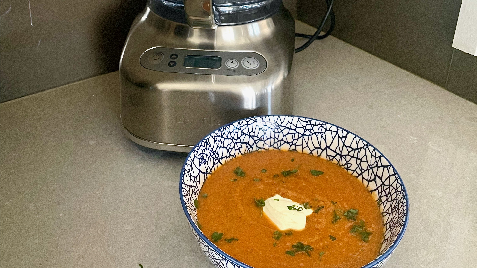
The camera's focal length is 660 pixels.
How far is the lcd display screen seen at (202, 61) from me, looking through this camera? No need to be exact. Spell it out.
seventy-six centimetres
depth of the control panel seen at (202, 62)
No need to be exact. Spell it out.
seventy-six centimetres
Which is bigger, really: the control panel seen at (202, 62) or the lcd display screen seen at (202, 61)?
the control panel
